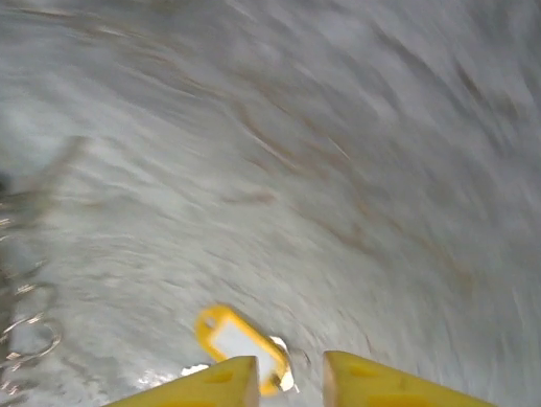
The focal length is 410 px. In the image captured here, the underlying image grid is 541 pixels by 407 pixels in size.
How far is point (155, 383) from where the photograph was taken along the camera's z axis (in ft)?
0.620

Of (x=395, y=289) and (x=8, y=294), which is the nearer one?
(x=395, y=289)

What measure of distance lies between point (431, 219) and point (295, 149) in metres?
0.070

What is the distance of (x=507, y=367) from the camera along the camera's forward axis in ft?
0.540

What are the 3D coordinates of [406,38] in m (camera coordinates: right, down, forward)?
(0.064, -0.077, 0.189)

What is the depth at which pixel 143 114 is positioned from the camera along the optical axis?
0.207m

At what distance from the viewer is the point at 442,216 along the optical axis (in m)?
0.177

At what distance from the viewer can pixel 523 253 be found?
0.555 feet

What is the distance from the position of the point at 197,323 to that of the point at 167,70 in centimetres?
12.5

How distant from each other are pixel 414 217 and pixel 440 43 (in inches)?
3.20

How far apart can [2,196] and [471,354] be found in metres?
0.239

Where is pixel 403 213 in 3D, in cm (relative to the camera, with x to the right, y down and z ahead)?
(6.0, 0.5, 18.0)

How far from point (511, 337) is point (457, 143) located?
87mm

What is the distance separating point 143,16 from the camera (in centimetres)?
21.4

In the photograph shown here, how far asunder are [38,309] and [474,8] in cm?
25.3

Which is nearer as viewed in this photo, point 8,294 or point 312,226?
point 312,226

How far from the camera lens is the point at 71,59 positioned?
218mm

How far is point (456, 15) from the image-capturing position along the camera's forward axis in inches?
7.35

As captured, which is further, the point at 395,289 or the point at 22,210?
the point at 22,210

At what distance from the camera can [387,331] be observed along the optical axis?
0.175m

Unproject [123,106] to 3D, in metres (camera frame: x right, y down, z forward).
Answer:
(-0.073, -0.049, 0.209)
